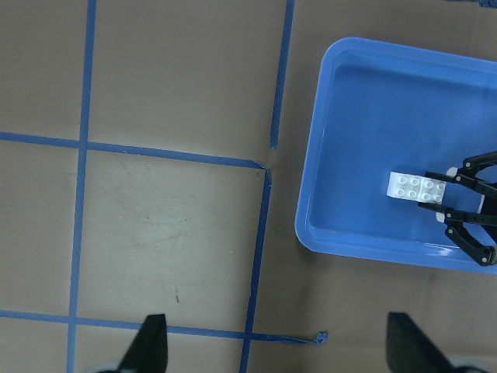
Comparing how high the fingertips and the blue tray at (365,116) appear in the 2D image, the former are lower.
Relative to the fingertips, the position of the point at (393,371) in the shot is lower.
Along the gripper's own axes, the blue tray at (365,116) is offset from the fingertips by 13.5 cm right, 11.4 cm up and 32.7 cm forward.
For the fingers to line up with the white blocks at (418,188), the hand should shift 20.3 cm right.
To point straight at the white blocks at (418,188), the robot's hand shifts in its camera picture up.
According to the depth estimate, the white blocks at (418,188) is 46.8 cm from the camera.
